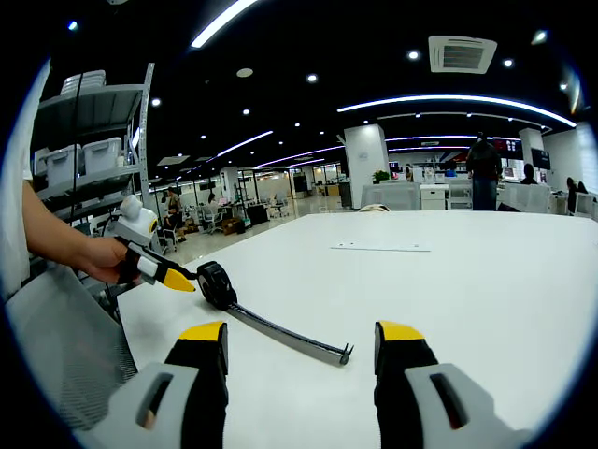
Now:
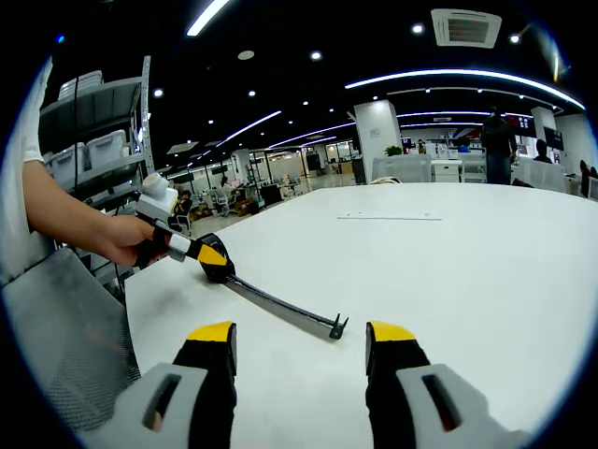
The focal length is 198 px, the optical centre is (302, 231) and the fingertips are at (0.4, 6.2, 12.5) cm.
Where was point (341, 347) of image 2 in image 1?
[348, 370]
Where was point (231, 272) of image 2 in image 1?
[233, 300]
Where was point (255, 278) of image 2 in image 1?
[258, 307]
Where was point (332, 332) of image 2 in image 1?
[341, 359]
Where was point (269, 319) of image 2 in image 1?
[275, 346]
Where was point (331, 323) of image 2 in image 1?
[340, 352]
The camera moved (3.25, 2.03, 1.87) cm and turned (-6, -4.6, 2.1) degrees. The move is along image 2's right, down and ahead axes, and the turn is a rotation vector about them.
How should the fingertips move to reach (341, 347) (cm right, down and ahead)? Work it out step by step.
Match in image 1: (348, 370)
Lens distortion: too large to triangulate
Estimated depth ~ 16.7 cm
Right of the camera ~ 3.8 cm
Down from the camera ~ 11.3 cm
Offset = (right, down, depth) - fingertips = (3.8, 11.3, 16.7) - (0.4, 6.2, 12.5) = (3.4, 5.1, 4.2) cm
Between the fingers? no
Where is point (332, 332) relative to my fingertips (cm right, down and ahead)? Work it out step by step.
Match in image 1: (341, 359)
Lens distortion: too large to triangulate
Estimated depth ~ 17.2 cm
Right of the camera ~ 2.9 cm
Down from the camera ~ 9.7 cm
Offset = (right, down, depth) - fingertips = (2.9, 9.7, 17.2) - (0.4, 6.2, 12.5) = (2.5, 3.5, 4.7) cm
Between the fingers? no
